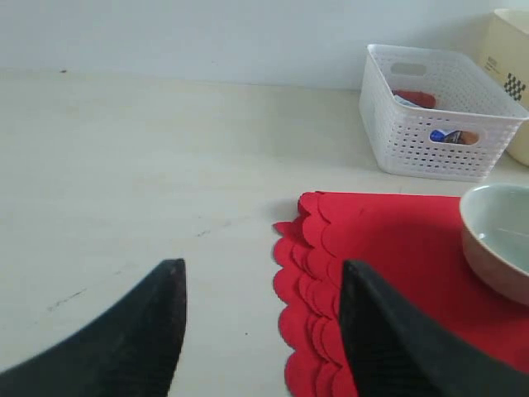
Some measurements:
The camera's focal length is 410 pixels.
Question: The red cloth at (405,235) sits on which side of the fingers, left or right?
Answer: right

Question: Test item: indicate whether the bowl at (494,210) is located left or right of the gripper.
Answer: right

Question: How far must the end effector move forward until its tips are level with the bowl at (494,210)?
Answer: 24.7 cm

Question: How far off is the red cloth at (405,235) from whoever took this picture?
Answer: 38.9 cm

